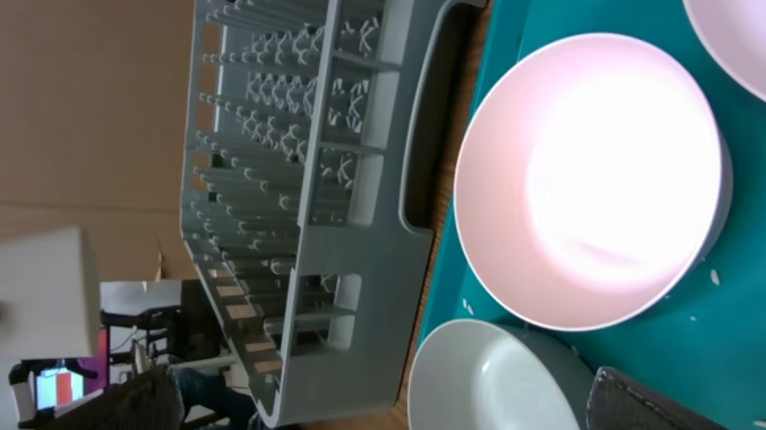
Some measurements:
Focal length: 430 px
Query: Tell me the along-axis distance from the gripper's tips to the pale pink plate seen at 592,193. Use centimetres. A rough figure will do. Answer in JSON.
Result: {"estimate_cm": 12}
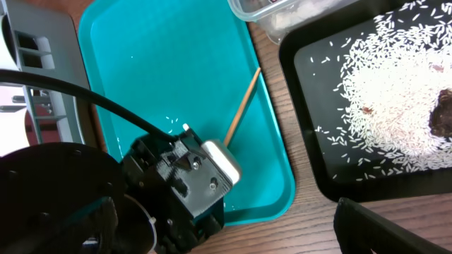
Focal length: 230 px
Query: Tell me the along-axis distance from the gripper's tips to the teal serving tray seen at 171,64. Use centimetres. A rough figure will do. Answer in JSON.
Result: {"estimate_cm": 29}
